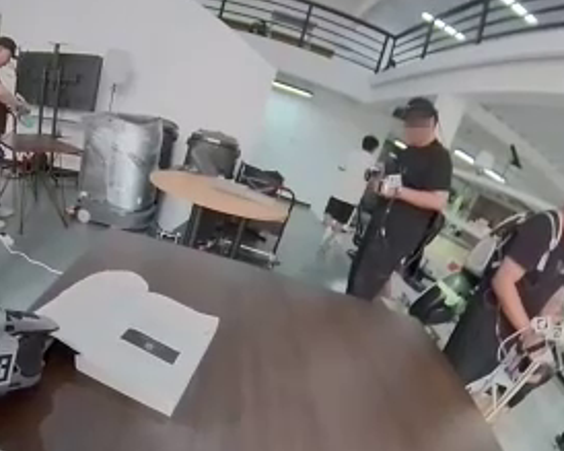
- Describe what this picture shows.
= A tilted view across a dark table with an open book on it shows a large white-walled room with several people standing, a round wooden table, wrapped items by the wall and a railing above.
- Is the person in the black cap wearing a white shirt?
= No, the person in the black cap is wearing a black shirt.
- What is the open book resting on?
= The open book is resting on a dark brown table.
- What is the depth value of the book at 128,340 in feet? Leave out the unit.
= 1.5
